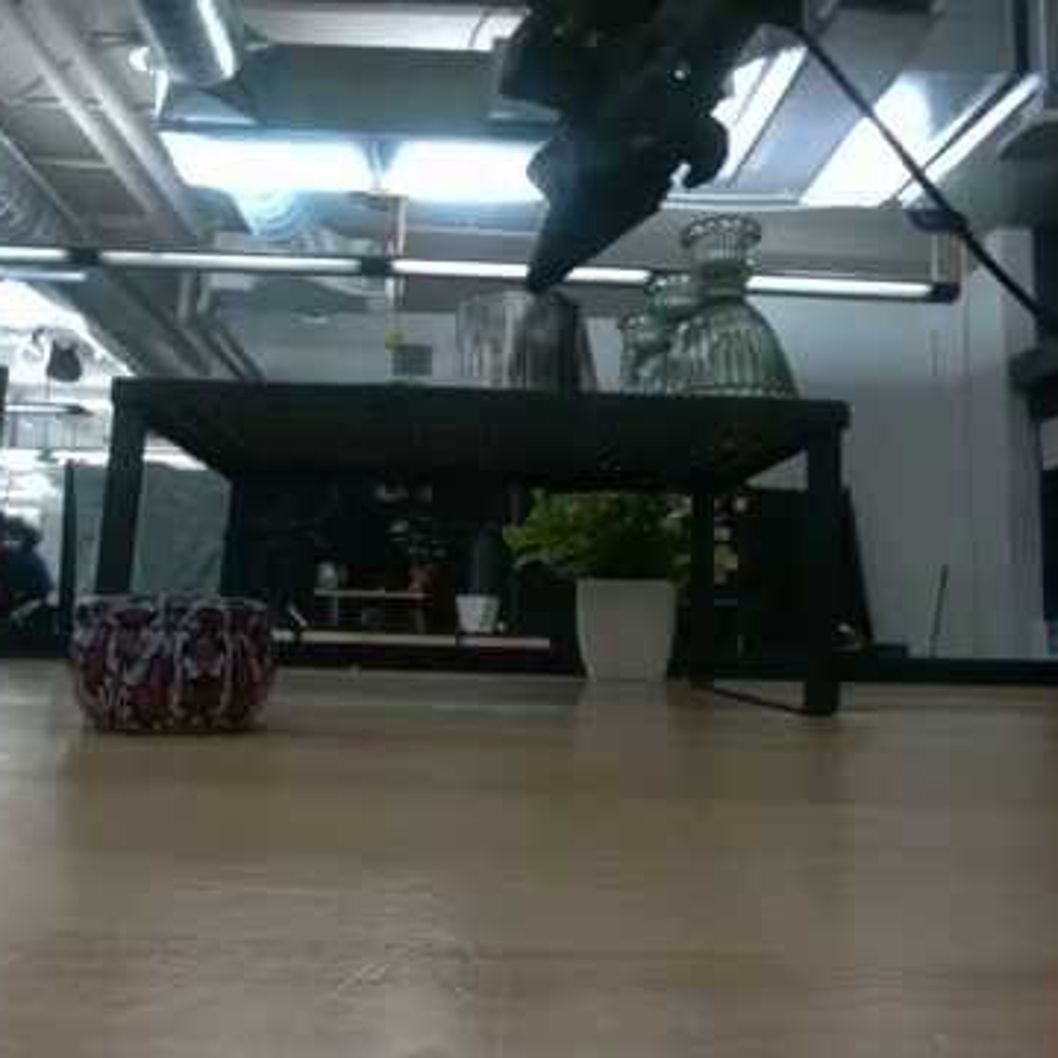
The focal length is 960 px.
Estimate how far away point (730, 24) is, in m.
0.520
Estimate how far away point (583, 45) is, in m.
0.490
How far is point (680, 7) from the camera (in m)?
0.519
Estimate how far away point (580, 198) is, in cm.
52.1
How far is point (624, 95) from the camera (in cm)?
45.2
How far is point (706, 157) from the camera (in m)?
0.461
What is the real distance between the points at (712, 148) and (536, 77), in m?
0.110
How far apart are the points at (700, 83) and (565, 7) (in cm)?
8.9
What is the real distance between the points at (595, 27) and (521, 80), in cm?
5.1
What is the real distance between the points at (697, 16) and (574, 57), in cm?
8.0
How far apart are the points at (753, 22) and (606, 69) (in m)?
0.094
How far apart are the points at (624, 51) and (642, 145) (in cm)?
6.8
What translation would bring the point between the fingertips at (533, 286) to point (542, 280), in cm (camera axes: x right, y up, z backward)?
0.4, 0.1, 1.0
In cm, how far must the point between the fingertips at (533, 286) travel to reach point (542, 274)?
1.2
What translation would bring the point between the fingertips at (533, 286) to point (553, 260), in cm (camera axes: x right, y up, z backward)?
1.1, 1.1, 1.4
